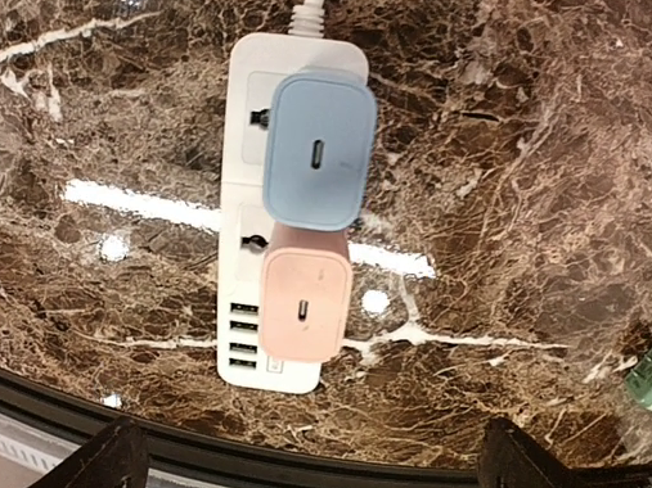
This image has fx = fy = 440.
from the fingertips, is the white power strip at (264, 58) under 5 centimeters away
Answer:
No.
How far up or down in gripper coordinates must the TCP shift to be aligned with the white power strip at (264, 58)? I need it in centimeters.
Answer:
Up: 7.6 centimeters.
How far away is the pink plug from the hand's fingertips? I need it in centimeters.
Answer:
5.2 centimeters.
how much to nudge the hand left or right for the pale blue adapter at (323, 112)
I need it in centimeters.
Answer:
Right: 0.2 centimeters.
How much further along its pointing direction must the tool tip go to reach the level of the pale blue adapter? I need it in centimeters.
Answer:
5.0 centimeters.
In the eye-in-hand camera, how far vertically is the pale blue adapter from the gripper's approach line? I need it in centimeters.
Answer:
Up: 6.5 centimeters.
